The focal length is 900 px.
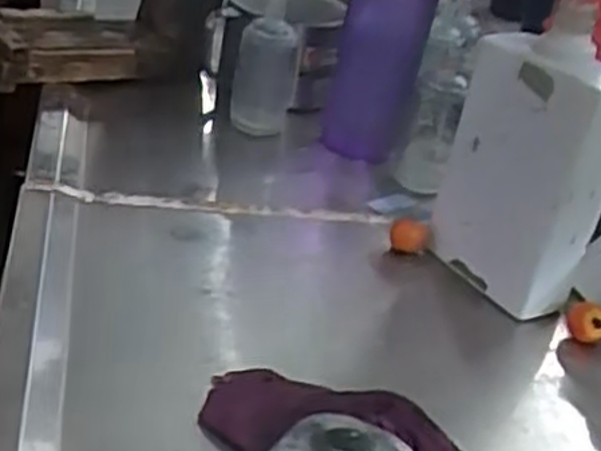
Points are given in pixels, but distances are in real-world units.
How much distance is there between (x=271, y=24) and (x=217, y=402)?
407mm

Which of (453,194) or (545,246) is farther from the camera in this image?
(453,194)

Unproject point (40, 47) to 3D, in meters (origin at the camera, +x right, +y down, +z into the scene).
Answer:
(-0.239, -0.164, 0.818)

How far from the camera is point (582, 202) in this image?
0.61 m

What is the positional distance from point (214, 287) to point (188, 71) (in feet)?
1.13

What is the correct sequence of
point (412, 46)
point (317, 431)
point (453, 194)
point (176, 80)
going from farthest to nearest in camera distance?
point (176, 80)
point (412, 46)
point (453, 194)
point (317, 431)

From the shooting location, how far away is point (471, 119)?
65.7 centimetres

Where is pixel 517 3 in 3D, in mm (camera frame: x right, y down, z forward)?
(280, -288, 1192)

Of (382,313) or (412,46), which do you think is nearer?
(382,313)

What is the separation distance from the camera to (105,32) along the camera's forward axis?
0.90 meters

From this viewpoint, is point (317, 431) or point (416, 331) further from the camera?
point (416, 331)

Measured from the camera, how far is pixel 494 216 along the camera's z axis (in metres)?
0.65

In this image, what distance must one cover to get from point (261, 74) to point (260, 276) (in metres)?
0.26

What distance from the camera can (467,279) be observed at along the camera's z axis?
2.200 feet

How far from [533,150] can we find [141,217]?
289 millimetres

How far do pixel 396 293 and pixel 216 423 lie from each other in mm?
213

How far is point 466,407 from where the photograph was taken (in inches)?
21.68

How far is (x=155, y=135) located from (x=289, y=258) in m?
0.24

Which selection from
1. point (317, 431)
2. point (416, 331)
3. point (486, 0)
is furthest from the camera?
point (486, 0)

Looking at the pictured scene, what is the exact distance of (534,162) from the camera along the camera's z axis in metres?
0.61

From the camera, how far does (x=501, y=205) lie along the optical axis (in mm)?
643

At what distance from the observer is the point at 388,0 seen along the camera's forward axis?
796 millimetres

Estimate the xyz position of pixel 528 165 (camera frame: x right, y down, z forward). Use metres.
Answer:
(0.152, -0.040, 0.618)
